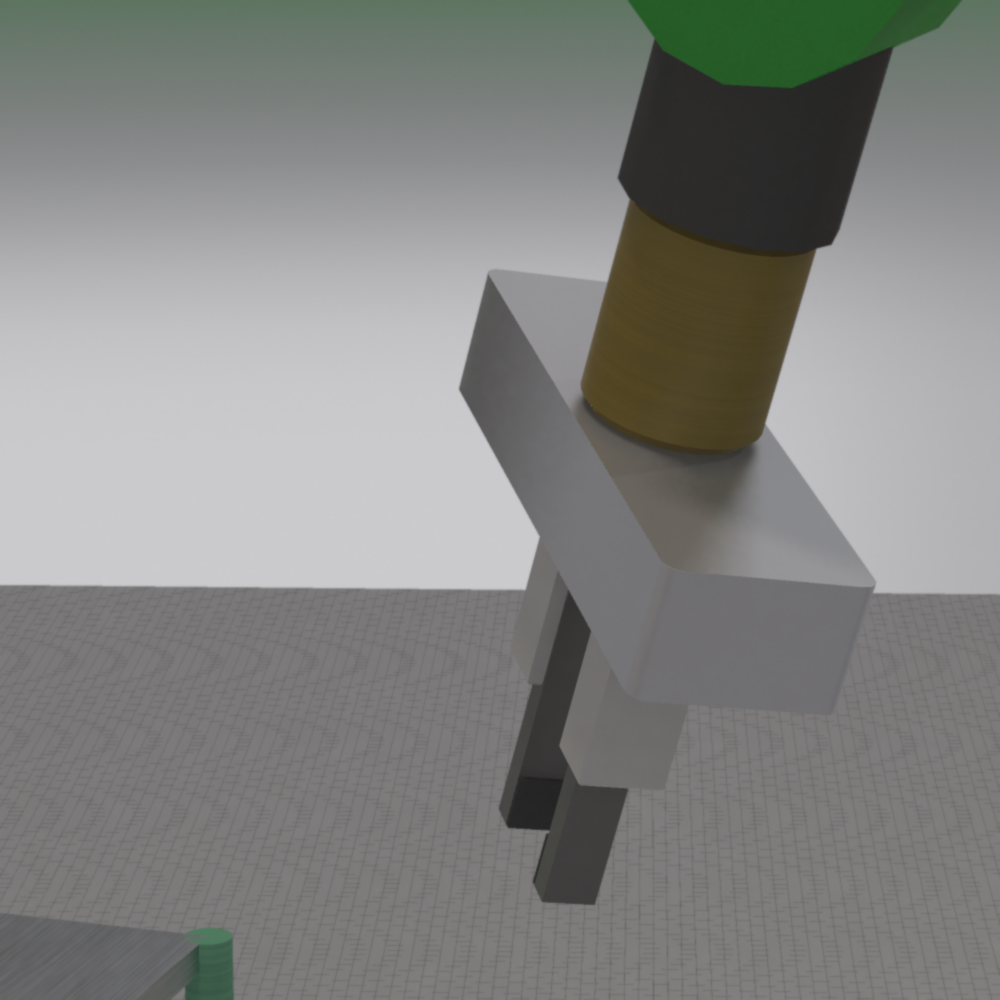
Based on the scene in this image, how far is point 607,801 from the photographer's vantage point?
0.859m

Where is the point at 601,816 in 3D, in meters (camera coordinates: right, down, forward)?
(0.025, 0.078, 0.861)

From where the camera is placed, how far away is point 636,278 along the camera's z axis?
2.648 ft

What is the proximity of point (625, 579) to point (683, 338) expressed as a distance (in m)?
0.060

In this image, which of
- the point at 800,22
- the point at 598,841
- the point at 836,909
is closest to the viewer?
the point at 800,22

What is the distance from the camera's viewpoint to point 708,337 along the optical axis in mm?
804

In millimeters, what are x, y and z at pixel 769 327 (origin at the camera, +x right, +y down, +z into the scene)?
(62, -40, 808)

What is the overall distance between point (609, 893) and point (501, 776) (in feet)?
1.481

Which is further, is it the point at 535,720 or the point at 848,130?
the point at 535,720

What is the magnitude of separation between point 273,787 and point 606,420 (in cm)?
357.1

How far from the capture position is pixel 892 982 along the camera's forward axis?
3.709 meters

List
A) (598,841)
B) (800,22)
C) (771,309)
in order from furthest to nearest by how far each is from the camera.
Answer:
(598,841) > (771,309) > (800,22)

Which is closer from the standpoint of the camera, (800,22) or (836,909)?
(800,22)

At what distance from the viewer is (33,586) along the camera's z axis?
5.323 m

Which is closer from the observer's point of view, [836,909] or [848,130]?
[848,130]

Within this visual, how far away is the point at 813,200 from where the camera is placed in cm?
79.0

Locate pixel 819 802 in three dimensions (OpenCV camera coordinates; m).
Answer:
(0.391, 0.370, 4.300)

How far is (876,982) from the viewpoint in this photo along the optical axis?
3.709m

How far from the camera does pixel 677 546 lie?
2.535 feet

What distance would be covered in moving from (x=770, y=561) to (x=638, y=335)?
0.067m

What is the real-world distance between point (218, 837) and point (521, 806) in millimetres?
3312

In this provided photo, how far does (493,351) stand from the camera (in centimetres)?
88.3

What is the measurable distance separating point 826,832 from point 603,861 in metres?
3.355
